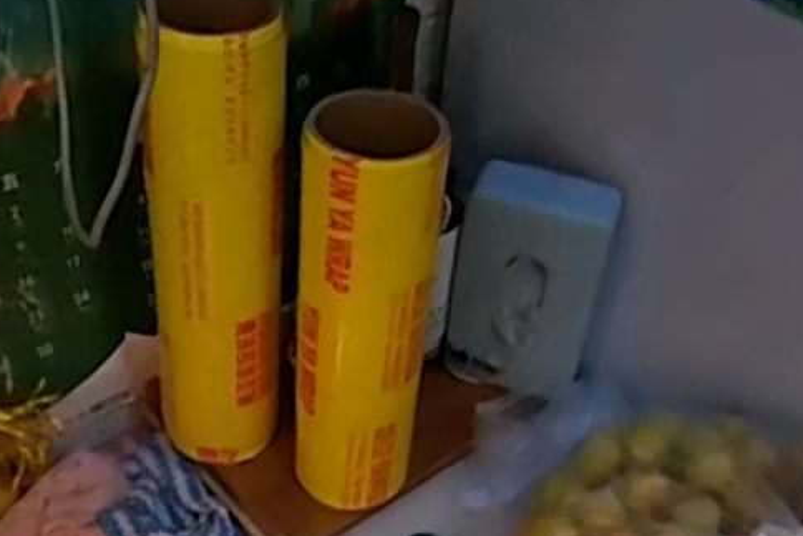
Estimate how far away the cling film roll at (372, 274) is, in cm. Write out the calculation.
Endpoints: (377, 89), (364, 509)
Physical span ≈ 29.2 cm
Apparent span = √((377 − 364)² + (509 − 89)²) = 420 px
Focal length ≈ 1060 px
Depth = focal length × physical span / apparent span = 1060 × 29.2 / 420 = 73.7 cm
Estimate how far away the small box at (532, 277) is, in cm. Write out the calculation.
Endpoints: (554, 170), (497, 384)
Physical span ≈ 18.2 cm
Apparent span = √((554 − 497)² + (384 − 170)²) = 221 px
Depth = focal length × physical span / apparent span = 1060 × 18.2 / 221 = 87.3 cm
